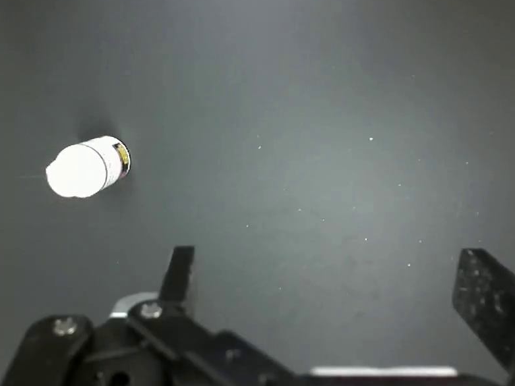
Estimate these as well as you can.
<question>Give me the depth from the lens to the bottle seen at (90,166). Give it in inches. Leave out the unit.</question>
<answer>20.1</answer>
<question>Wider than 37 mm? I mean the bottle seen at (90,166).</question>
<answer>Yes.</answer>
